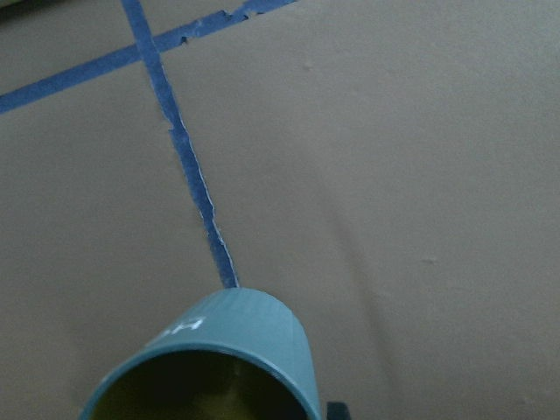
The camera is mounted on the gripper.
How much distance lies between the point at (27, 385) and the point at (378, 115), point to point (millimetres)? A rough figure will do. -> 247
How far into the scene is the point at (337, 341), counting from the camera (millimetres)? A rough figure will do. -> 223
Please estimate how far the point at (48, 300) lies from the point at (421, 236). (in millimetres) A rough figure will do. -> 210
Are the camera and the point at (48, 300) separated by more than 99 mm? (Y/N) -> Y
